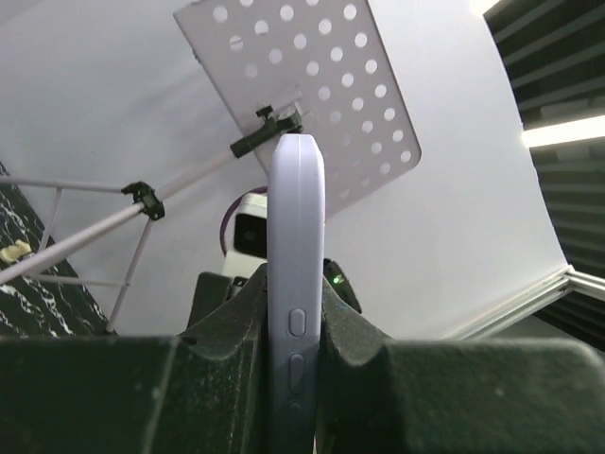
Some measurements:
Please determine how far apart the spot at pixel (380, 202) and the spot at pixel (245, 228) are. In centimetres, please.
~56.8 centimetres

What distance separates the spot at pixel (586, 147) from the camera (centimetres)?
~227.2 centimetres

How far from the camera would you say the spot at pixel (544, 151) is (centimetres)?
~261.9 centimetres

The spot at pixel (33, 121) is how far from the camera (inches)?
~28.6 inches

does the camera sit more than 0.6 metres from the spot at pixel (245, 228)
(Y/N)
N

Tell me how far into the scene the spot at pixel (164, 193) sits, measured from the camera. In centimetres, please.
~56.3 centimetres

